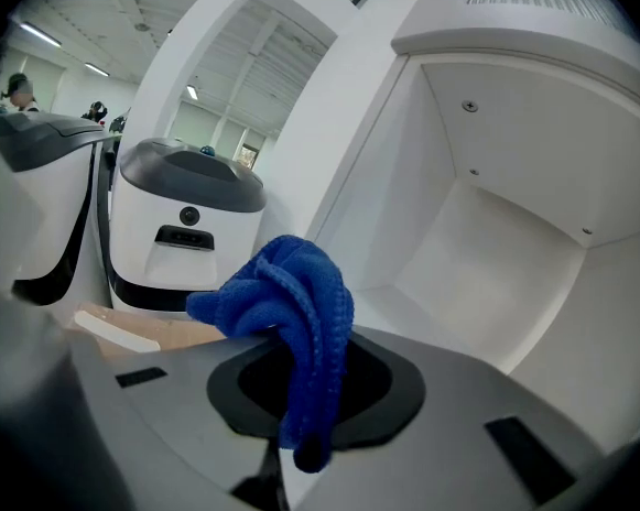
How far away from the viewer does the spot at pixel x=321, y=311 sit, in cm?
About 8.4 cm.

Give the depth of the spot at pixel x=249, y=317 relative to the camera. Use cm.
About 8.6 cm.

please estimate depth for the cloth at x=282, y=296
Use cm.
About 9.0 cm.

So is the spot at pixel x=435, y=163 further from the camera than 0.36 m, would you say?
Nope.

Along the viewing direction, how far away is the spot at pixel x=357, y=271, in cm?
About 18.1 cm.

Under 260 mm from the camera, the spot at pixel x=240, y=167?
Nope.

